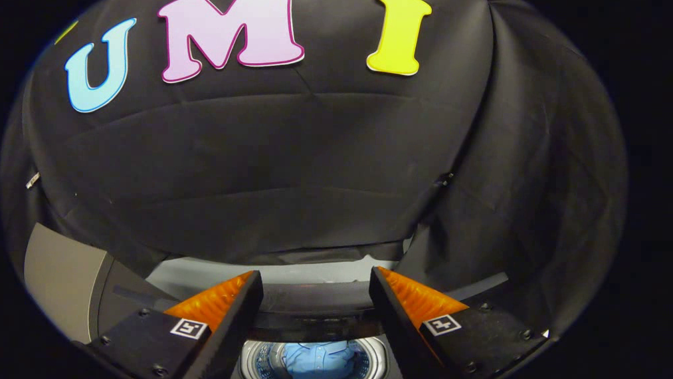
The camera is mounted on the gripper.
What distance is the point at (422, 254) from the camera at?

0.928 meters

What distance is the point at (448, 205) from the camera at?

0.782 meters

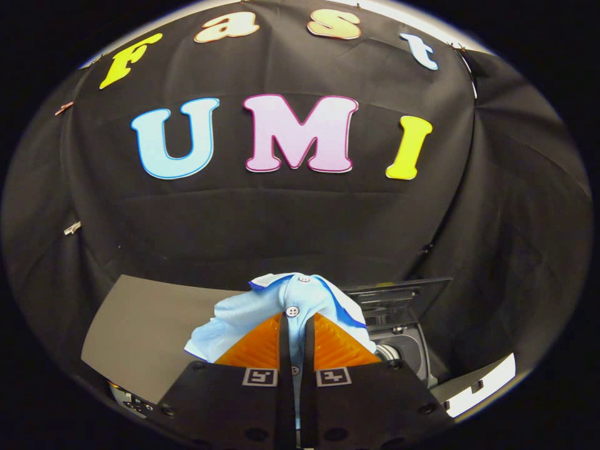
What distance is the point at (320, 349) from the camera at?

0.087 meters

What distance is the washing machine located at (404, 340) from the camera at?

0.435 meters

